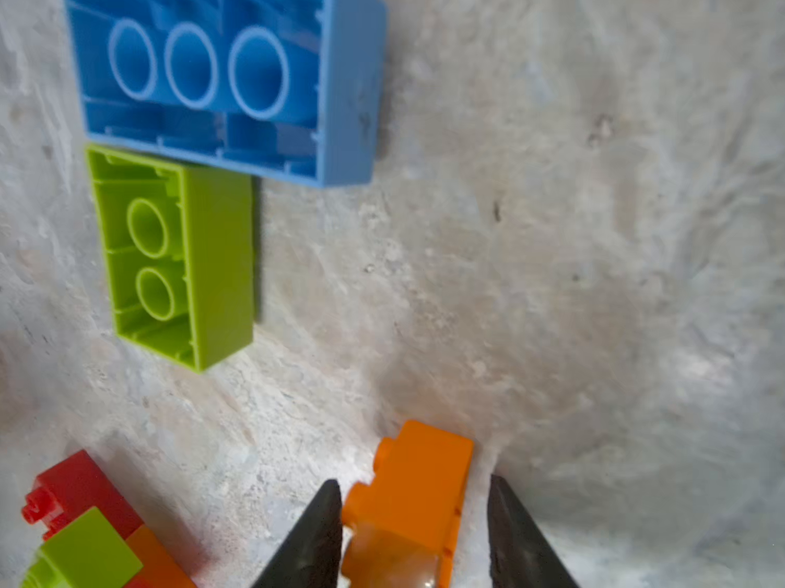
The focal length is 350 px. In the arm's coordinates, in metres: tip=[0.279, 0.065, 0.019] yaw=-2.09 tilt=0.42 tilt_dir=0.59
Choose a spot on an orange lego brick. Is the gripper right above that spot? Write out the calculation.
Orange lego brick: at (422, 449)
Spot straight below the gripper: (412, 493)
Offset right in the image ≈ 0.003 m
Offset up in the image ≈ 0.013 m
Image right, in the arm's axes = (cos(yaw), sin(yaw)) = (cos(-2.09), sin(-2.09)) = (-0.496, -0.868)
Image up, in the arm's axes = (-sin(yaw), cos(yaw)) = (0.868, -0.496)
Move = offset right × image right + offset up × image up = 0.003 × (-0.496, -0.868) + 0.013 × (0.868, -0.496) = (0.010, -0.009) m
Target = tip + move = (0.279, 0.065) + (0.010, -0.009) = (0.289, 0.056) m
Distance to move = √(0.010² + (-0.009)²) = 0.013 m
Lined up (within 0.02 m)? 0.013 < 0.02, so yes
